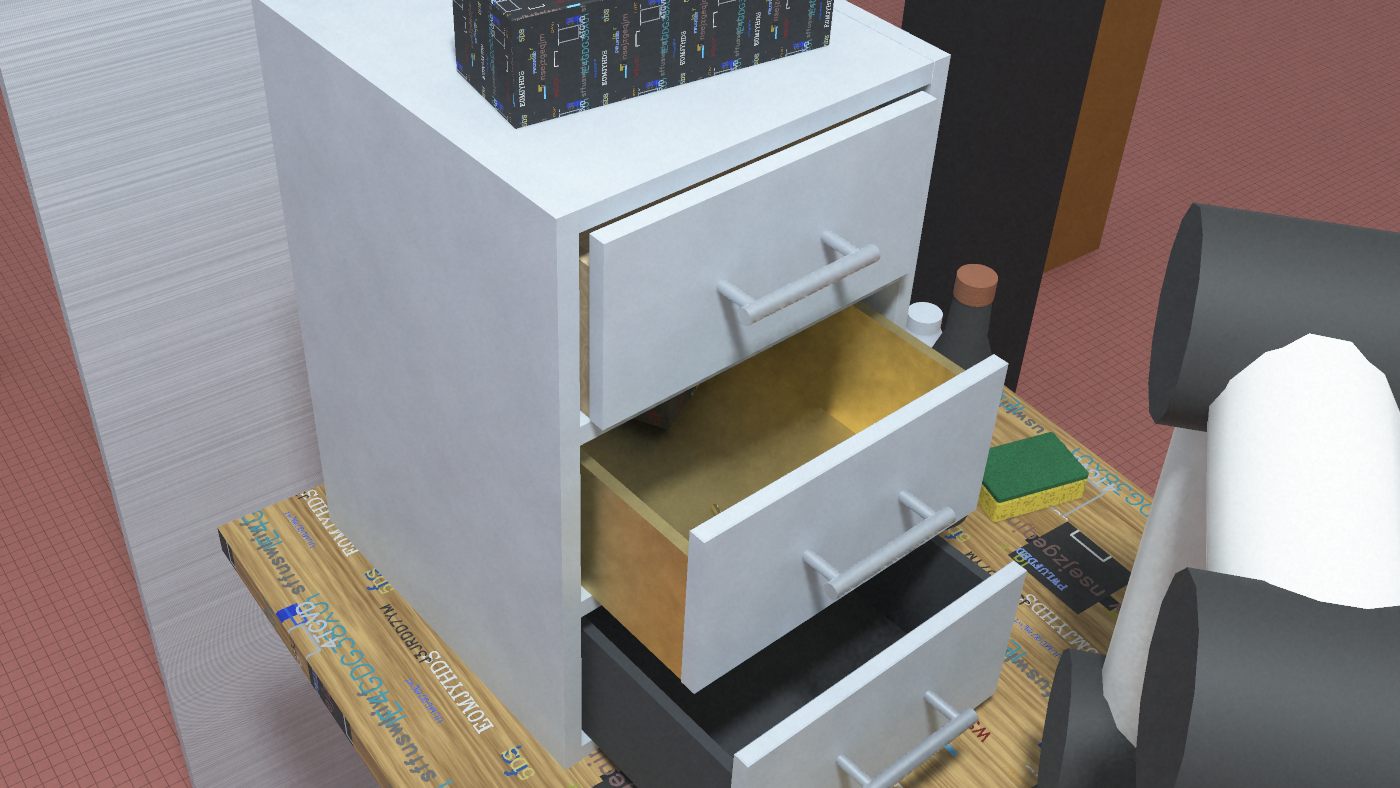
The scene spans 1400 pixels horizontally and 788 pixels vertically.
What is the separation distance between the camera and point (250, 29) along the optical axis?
1.338 metres

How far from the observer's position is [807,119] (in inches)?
33.89

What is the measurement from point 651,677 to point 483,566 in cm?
16.0

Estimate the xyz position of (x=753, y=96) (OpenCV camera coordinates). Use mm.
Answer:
(30, -168, 871)

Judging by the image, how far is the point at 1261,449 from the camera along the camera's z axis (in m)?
0.664

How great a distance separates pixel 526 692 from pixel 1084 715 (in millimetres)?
381

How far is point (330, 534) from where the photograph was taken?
3.987ft

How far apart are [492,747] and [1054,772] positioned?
0.390 meters

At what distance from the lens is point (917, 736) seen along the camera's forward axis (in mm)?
1046

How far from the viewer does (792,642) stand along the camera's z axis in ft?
3.705

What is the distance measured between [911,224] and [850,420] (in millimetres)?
177

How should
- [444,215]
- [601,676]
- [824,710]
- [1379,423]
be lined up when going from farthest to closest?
[601,676], [824,710], [444,215], [1379,423]

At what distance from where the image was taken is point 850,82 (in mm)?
889

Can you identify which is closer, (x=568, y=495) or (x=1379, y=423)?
(x=1379, y=423)

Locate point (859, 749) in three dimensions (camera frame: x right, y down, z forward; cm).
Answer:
(10.2, 22.8, 98.9)

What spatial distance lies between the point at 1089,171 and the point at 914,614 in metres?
2.097

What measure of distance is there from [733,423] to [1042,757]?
31.0cm

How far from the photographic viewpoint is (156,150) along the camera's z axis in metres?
1.348

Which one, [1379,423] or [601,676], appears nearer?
[1379,423]

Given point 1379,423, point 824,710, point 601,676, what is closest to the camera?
point 1379,423

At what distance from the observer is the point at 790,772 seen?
3.069 ft

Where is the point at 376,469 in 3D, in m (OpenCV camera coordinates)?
(-0.231, 0.054, 1.102)
